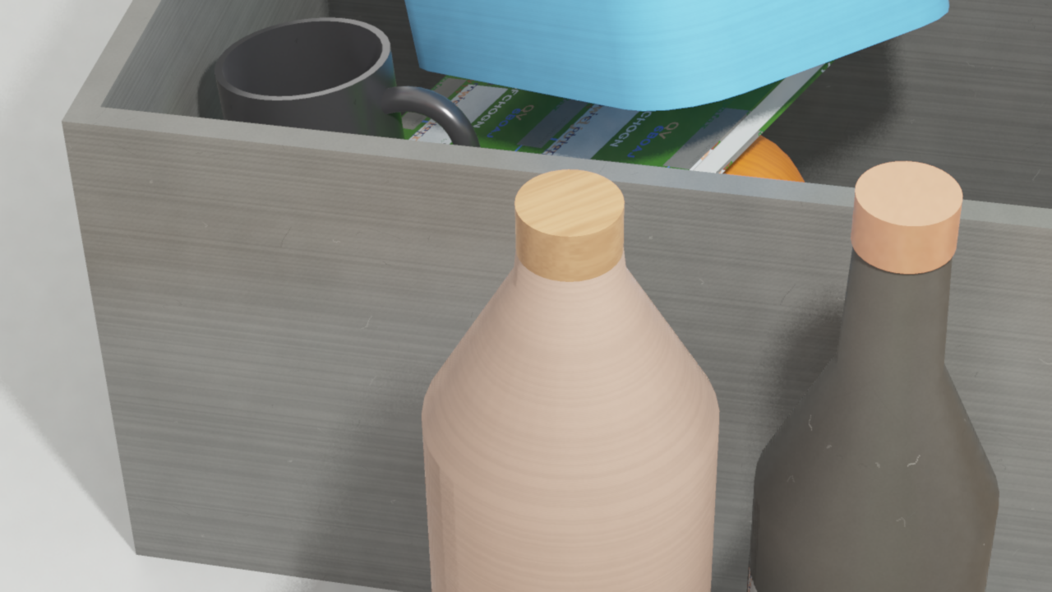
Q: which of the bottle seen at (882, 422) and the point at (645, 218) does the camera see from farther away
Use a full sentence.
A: When the bottle seen at (882, 422) and the point at (645, 218) are compared by camera distance, the farther is the point at (645, 218).
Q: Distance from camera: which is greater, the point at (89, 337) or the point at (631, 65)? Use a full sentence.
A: Checking the point at (89, 337) against the point at (631, 65), the farther from the camera turns out to be the point at (89, 337).
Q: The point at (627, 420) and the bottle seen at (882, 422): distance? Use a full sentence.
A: The distance from the point at (627, 420) to the bottle seen at (882, 422) is 0.084 metres.
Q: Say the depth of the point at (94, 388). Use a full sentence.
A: Seen from the camera, the point at (94, 388) lies at a depth of 1.064 metres.
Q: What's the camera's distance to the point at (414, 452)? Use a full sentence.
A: Seen from the camera, the point at (414, 452) lies at a depth of 0.915 metres.
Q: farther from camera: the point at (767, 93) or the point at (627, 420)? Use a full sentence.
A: Comparing how far the point at (767, 93) and the point at (627, 420) are from the camera, the farther is the point at (767, 93).
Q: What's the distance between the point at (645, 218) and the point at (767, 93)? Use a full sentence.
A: In the real scene, the point at (645, 218) and the point at (767, 93) are separated by 0.109 metres, point to point.
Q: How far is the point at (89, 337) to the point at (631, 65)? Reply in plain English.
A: Straight-line distance, the point at (89, 337) to the point at (631, 65): 0.364 metres.
